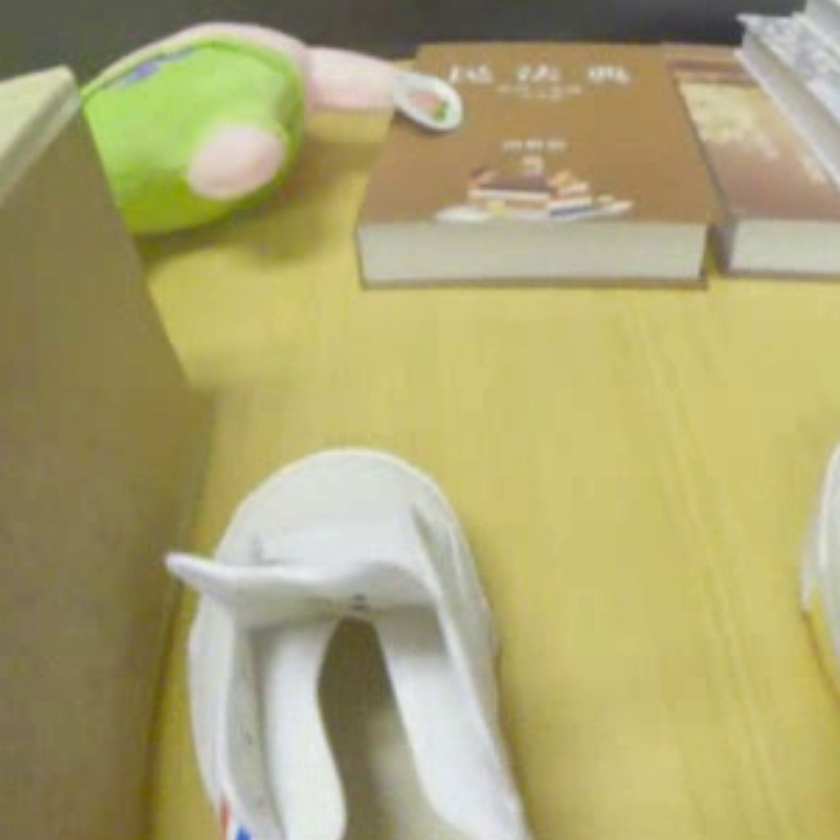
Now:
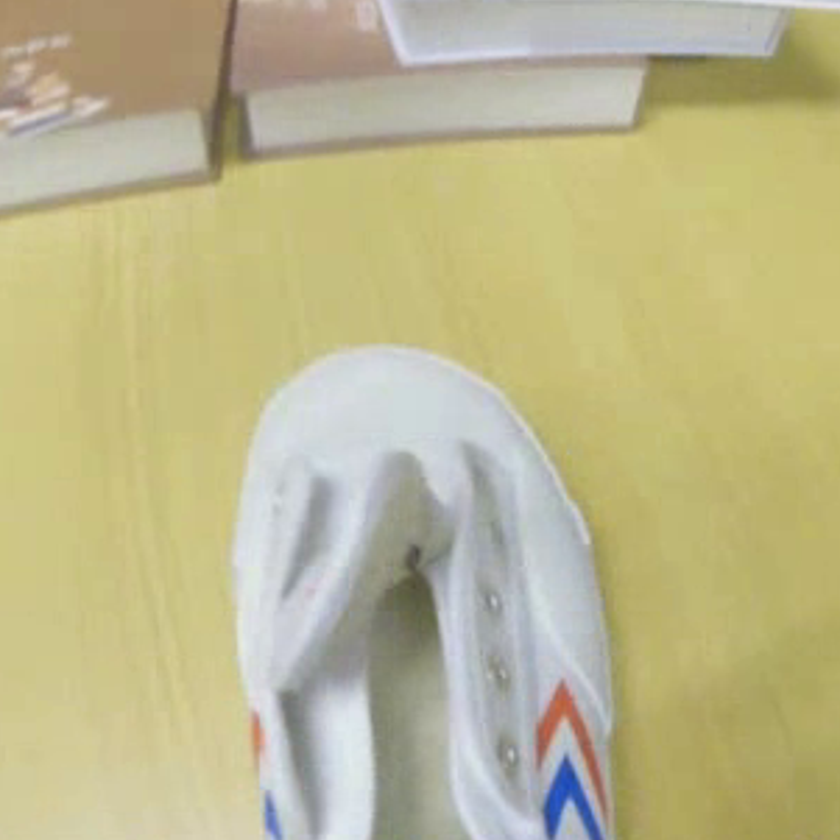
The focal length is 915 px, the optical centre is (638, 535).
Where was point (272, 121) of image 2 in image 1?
[749, 246]
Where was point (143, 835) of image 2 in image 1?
[681, 785]
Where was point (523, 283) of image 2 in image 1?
out of view
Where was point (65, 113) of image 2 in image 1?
[593, 206]
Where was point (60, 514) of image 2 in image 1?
[608, 527]
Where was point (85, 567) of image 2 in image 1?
[635, 570]
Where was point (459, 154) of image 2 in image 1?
out of view
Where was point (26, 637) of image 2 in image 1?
[578, 618]
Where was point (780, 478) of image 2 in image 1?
out of view
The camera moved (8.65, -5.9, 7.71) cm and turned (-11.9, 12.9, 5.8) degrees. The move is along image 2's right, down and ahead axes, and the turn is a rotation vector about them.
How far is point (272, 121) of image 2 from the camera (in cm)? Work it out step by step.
In image 1: (749, 246)
Lens distortion: too large to triangulate
Estimated depth ≈ 30.5 cm
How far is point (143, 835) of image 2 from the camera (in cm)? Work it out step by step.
In image 1: (681, 785)
Lens distortion: too large to triangulate
Estimated depth ≈ 20.4 cm
